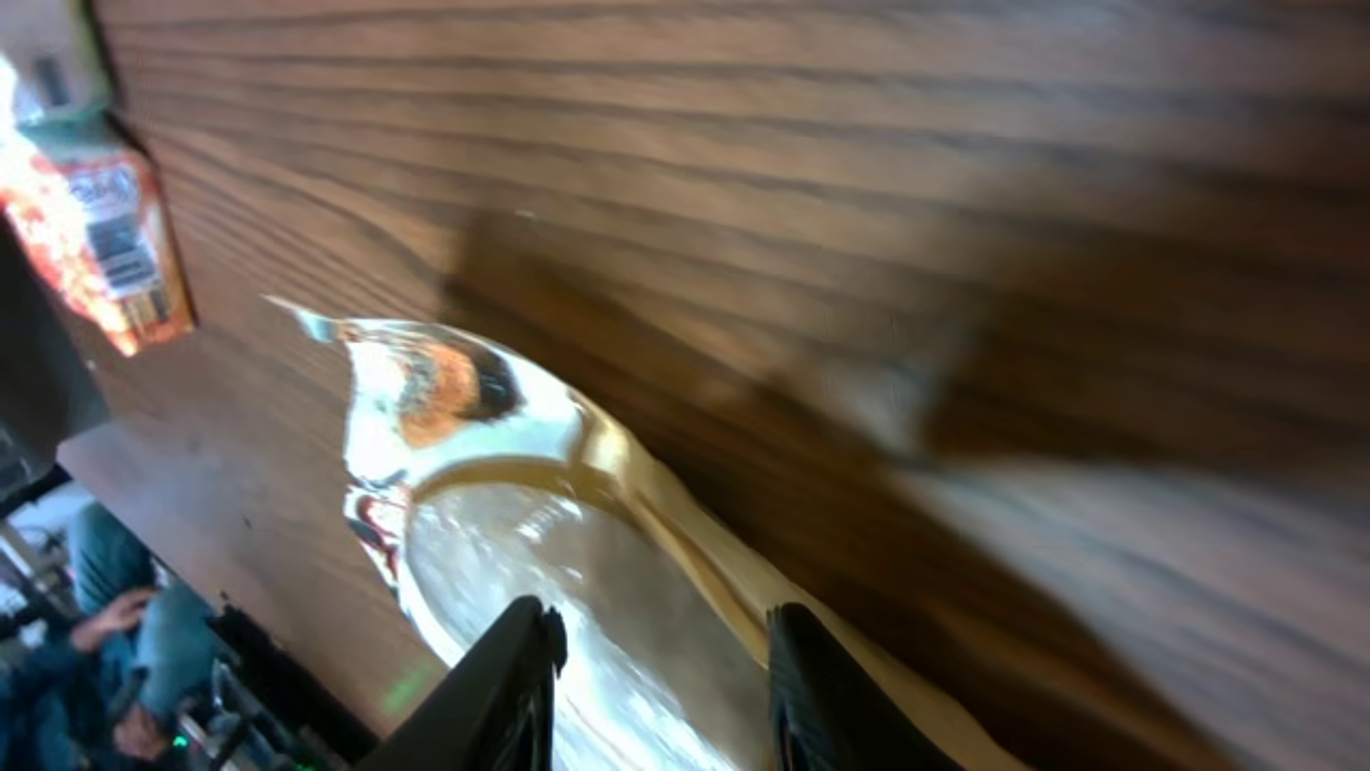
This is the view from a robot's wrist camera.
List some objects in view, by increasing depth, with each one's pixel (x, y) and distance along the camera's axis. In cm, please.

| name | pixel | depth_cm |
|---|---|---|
| clear plastic food package | [482, 480] | 11.7 |
| orange snack packet | [84, 208] | 19.9 |

